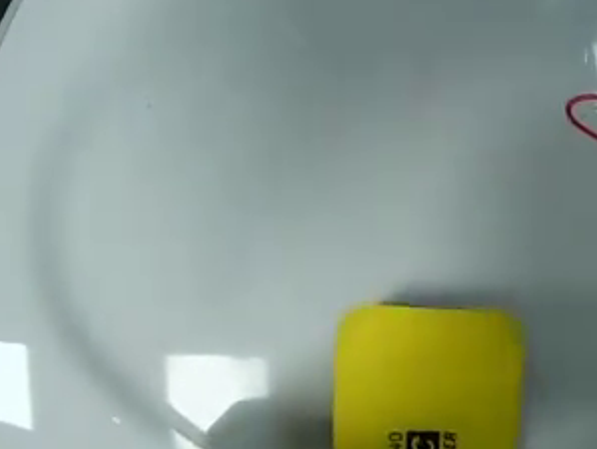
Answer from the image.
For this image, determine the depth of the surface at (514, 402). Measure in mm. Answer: 89 mm.
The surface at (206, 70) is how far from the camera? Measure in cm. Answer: 16.4 cm.
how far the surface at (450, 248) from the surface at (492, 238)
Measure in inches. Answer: 0.6 in.
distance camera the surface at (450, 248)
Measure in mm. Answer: 127 mm.
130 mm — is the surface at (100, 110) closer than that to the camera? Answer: No.
